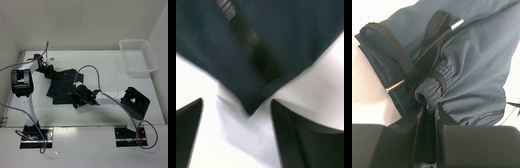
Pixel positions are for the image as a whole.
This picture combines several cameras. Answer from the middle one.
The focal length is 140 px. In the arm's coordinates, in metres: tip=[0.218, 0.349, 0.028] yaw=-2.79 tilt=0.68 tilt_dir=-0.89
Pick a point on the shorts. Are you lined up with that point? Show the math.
Shorts: pixel (247, 102)
Where the gripper would land if lowered straight down: (238, 99)
Gap right in the picture ≈ 0.010 m
Gap up in the picture ≈ -0.004 m
Picture right, in the arm's axes = (cos(yaw), sin(yaw)) = (cos(-2.79), sin(-2.79)) = (-0.939, -0.344)
Picture up, in the arm's axes = (-sin(yaw), cos(yaw)) = (0.344, -0.939)
Move = gap right · picture right + gap up · picture up = 0.010 · (-0.939, -0.344) + (-0.004) · (0.344, -0.939) = (-0.011, 0.000) m
Target = tip + move = (0.218, 0.349) + (-0.011, 0.000) = (0.207, 0.349) m
Length of the move = √((-0.011)² + 0.000²) = 0.011 m
Lined up (within 0.02 m)? 0.011 < 0.02, so yes
